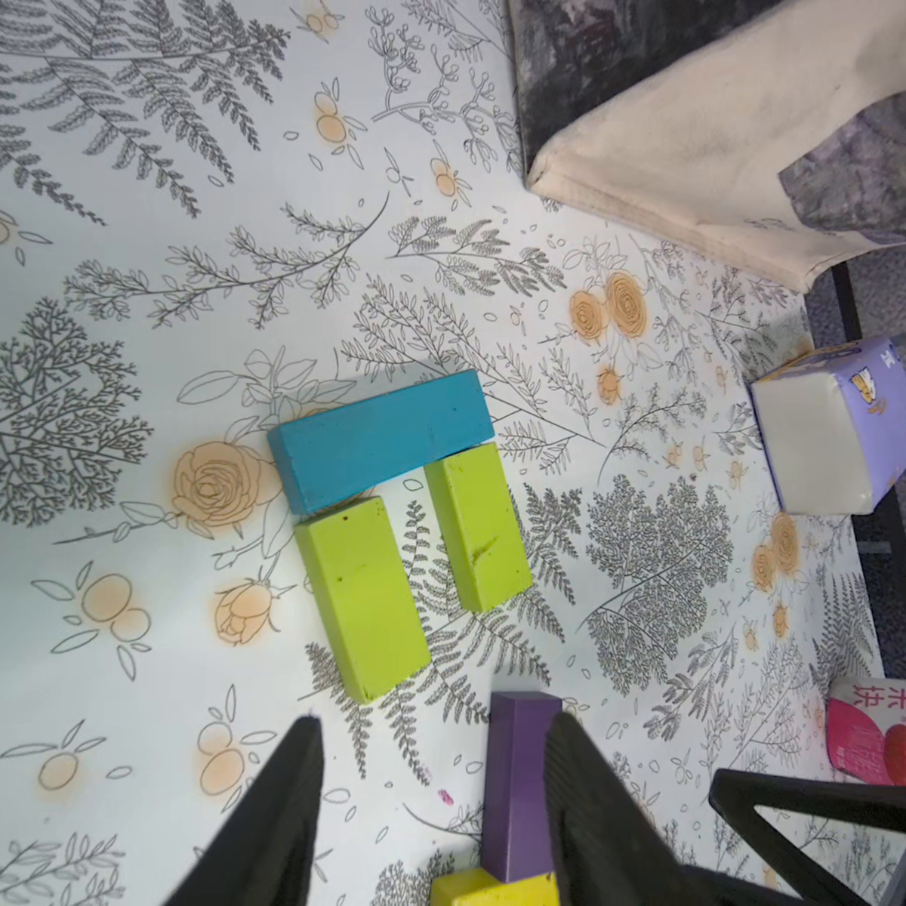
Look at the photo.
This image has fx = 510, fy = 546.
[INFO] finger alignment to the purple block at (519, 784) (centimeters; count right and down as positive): (3.6, 11.2)
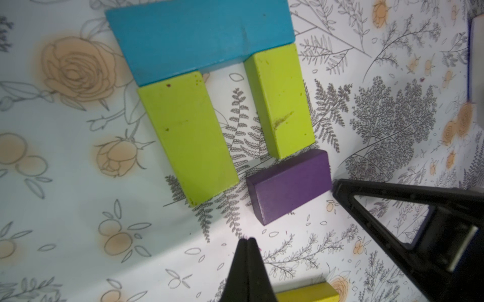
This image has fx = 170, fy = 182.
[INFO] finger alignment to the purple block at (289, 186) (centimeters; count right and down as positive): (3.0, -1.7)
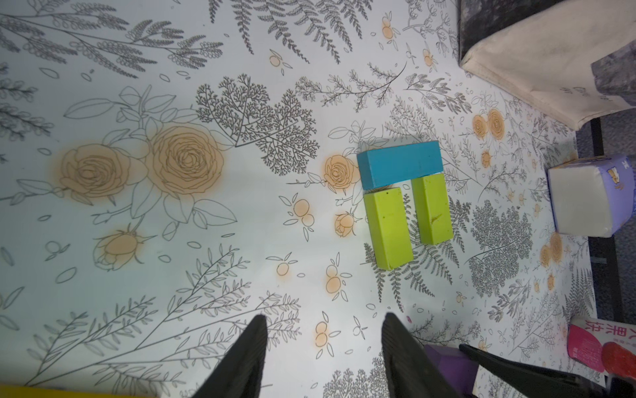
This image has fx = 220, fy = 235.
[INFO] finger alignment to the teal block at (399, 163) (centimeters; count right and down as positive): (6.7, -2.6)
